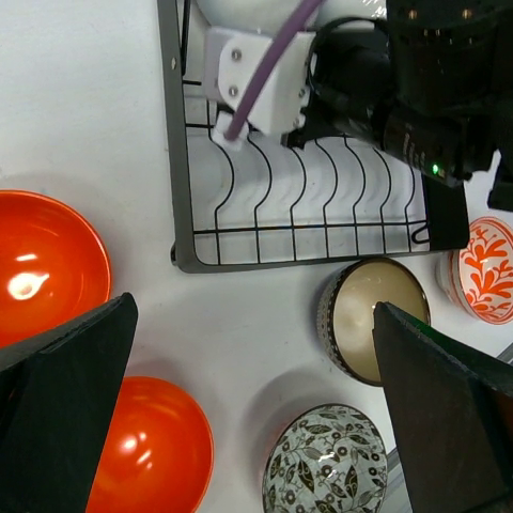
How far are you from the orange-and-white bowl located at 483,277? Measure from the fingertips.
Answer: 16.8 inches.
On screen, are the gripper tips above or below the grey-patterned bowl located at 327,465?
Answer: Above.
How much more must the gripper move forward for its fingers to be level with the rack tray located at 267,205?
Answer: 7.7 inches.
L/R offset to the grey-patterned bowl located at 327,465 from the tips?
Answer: Right: 2.3 inches.
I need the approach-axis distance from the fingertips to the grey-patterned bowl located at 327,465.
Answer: 0.6 inches.
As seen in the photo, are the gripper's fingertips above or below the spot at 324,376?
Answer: Above.
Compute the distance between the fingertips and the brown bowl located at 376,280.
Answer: 10.6 inches.
